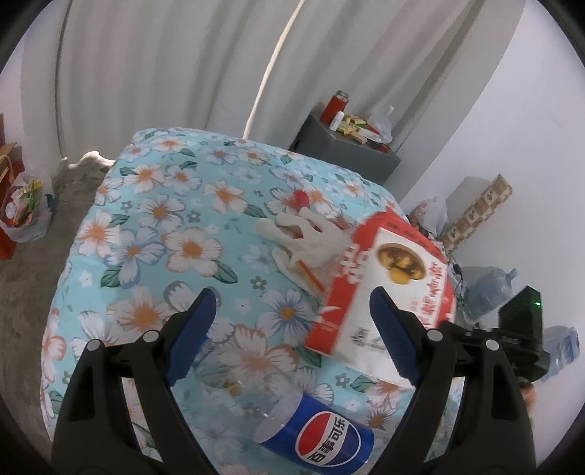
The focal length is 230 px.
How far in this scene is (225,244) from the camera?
251 millimetres

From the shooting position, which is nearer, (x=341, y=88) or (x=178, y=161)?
(x=178, y=161)

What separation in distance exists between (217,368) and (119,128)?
1157mm

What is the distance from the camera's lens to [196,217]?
25.7 cm

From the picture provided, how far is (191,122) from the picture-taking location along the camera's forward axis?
35.46 inches

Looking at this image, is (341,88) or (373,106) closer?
(341,88)

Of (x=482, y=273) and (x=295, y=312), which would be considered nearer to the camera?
(x=295, y=312)

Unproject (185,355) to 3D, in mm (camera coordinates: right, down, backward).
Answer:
(-43, 49, -72)

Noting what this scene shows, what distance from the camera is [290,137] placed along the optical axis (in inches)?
43.64

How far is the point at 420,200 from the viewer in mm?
1393

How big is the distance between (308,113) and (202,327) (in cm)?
112.7

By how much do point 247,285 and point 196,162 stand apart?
221 mm

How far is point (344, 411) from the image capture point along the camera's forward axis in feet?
0.566

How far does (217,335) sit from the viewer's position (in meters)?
0.182

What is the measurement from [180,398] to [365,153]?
45.11 inches

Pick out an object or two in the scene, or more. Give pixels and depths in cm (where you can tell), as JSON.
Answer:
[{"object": "flowered tablecloth", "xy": [176, 234], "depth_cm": 23.0}, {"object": "clear Pepsi bottle", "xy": [310, 431]}, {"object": "grey side table", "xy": [347, 146], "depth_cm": 97.0}, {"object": "white glove", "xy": [310, 234], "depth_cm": 29.3}]

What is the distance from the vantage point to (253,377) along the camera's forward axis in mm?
170

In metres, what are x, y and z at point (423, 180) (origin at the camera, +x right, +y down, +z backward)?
(0.823, -0.334, -1.232)
